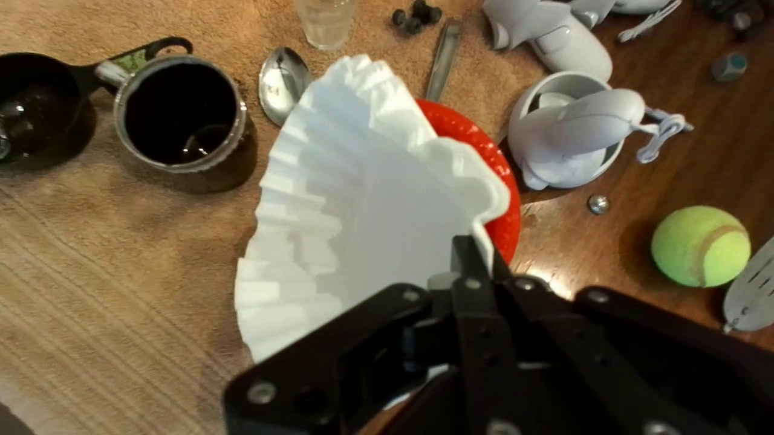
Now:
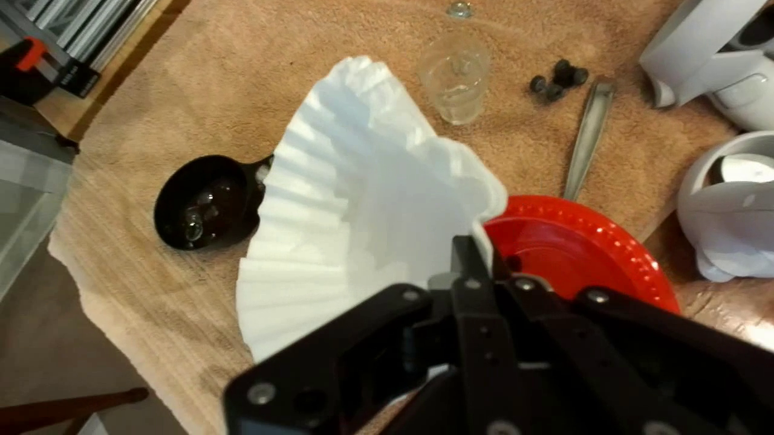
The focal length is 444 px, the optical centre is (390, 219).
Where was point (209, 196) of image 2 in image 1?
[21, 106]
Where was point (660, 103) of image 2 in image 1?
[497, 44]
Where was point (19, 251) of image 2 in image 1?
out of view
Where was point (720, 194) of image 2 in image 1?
[541, 115]
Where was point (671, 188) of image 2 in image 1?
[504, 118]
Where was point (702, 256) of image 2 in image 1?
[527, 169]
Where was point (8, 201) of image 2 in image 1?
out of view
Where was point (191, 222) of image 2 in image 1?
out of view
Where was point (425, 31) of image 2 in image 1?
out of view
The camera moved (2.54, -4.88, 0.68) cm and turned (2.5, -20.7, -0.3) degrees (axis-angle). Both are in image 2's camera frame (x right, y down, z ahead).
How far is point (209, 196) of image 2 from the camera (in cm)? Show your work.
Match in image 1: (21, 106)
Lens distortion: small
Without the rotation = (21, 106) rotated by (-2.5, 20.7, 0.3) degrees = (239, 144)
Shift in y = 144 − 196 = -52 px
Pixels from centre = 144 − 219 = -75 px
Depth = (focal length × move down − pixels from centre × move ahead) / shift = (444 × (-4.88) − (-75) × 0.68) / (-52) = (-2166.72 − (-51)) / (-52) = -2115.72 / (-52) = 40.7 cm
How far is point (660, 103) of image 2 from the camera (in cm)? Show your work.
Match in image 1: (497, 44)
Lens distortion: small
Without the rotation = (497, 44) rotated by (-2.5, 20.7, 0.3) degrees = (689, 39)
Shift in y = 39 − 103 = -64 px
Pixels from centre = 39 − 219 = -180 px
Depth = (focal length × move down − pixels from centre × move ahead) / shift = (444 × (-4.88) − (-180) × 0.68) / (-64) = (-2166.72 − (-122.4)) / (-64) = -2044.32 / (-64) = 31.9 cm
